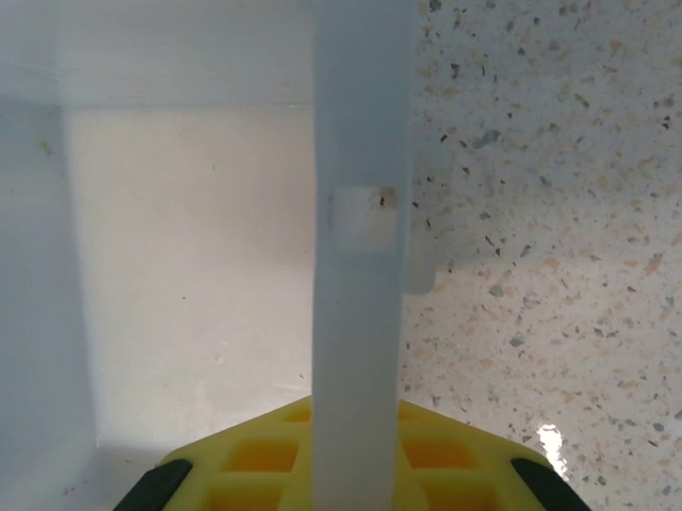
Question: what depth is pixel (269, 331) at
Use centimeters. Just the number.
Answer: 13.6

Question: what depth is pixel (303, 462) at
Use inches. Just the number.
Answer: 2.4

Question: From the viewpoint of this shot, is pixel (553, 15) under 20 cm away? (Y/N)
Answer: Y

